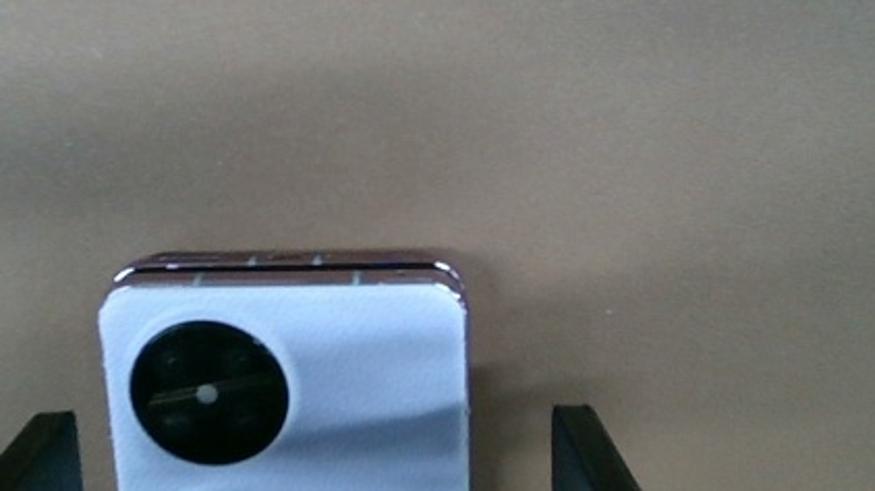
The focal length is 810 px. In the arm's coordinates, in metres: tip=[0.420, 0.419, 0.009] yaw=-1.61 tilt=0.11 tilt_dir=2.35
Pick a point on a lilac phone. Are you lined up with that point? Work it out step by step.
Lilac phone: pixel (293, 347)
Where the gripper would land: (317, 423)
Offset right in the picture ≈ -0.003 m
Offset up in the picture ≈ 0.021 m
Picture right, in the arm's axes = (cos(yaw), sin(yaw)) = (cos(-1.61), sin(-1.61)) = (-0.039, -0.999)
Picture up, in the arm's axes = (-sin(yaw), cos(yaw)) = (0.999, -0.039)
Move = offset right × picture right + offset up × picture up = -0.003 × (-0.039, -0.999) + 0.021 × (0.999, -0.039) = (0.021, 0.002) m
Target = tip + move = (0.420, 0.419) + (0.021, 0.002) = (0.441, 0.421) m
Distance to move = √(0.021² + 0.002²) = 0.021 m
Lined up (within 0.02 m)? 0.021 ≥ 0.02, so no
